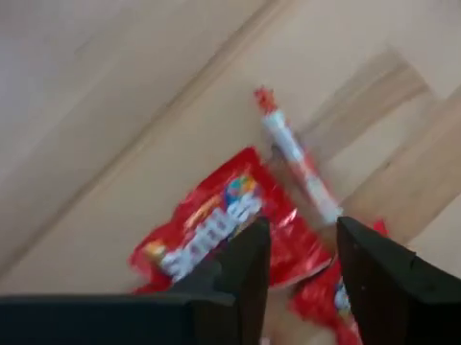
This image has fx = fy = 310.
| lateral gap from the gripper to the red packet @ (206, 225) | Left 4.4 cm. |
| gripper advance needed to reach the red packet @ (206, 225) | 3.8 cm. |
